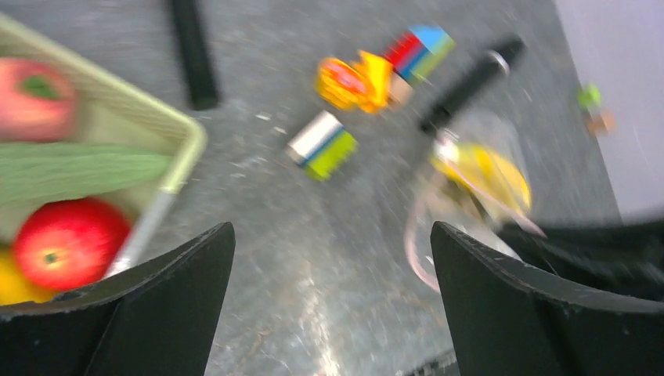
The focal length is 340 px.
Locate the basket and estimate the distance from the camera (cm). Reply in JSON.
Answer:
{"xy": [184, 129], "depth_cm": 30.0}

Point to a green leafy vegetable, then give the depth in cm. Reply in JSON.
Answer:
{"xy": [78, 168], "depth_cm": 25.4}

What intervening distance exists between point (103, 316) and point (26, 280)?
0.943 feet

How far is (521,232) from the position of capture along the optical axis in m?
0.275

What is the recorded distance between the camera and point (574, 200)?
1.887 ft

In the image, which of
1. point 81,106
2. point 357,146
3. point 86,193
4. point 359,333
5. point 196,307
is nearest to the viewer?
point 196,307

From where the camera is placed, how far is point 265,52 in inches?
16.30

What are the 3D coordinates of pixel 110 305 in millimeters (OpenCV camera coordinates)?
(-46, 23, 67)

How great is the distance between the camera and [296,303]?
38.4 cm

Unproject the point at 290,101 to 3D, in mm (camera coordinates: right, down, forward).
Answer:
(-57, -108, 417)

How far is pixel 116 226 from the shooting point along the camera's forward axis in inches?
11.13

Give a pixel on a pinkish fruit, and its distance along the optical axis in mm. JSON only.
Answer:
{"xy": [35, 97], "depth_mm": 266}

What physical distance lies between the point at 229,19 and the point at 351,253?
12.54 inches

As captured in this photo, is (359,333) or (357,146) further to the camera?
(357,146)

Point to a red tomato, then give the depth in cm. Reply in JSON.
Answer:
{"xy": [67, 243], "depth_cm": 25.3}

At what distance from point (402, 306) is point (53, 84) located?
427 millimetres

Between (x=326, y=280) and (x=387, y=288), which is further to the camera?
(x=387, y=288)

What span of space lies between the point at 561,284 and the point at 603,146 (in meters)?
0.710

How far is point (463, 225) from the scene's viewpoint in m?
0.463

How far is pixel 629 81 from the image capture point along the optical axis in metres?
0.590

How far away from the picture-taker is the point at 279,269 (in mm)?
382
